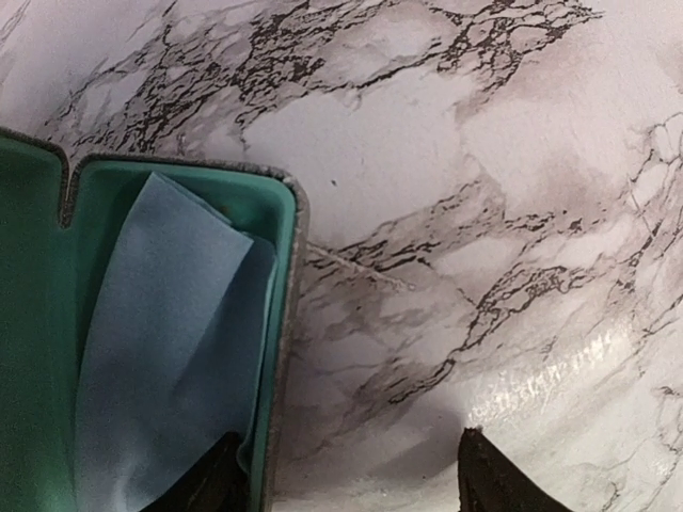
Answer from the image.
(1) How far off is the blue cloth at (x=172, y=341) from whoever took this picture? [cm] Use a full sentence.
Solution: The blue cloth at (x=172, y=341) sits 8.4 centimeters from the camera.
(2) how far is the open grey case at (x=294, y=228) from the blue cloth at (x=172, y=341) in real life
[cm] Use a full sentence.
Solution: The distance of the blue cloth at (x=172, y=341) from the open grey case at (x=294, y=228) is about 4.5 centimeters.
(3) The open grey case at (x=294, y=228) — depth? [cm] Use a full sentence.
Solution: The image puts the open grey case at (x=294, y=228) at a depth of 7.5 centimeters.
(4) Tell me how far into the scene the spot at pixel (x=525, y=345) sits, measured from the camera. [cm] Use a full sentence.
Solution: The distance between the lens and the spot at pixel (x=525, y=345) is 9.2 centimeters.
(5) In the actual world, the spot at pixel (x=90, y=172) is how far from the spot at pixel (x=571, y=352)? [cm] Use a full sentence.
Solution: The estimated distance from the spot at pixel (x=571, y=352) to the spot at pixel (x=90, y=172) is 14.6 centimeters.
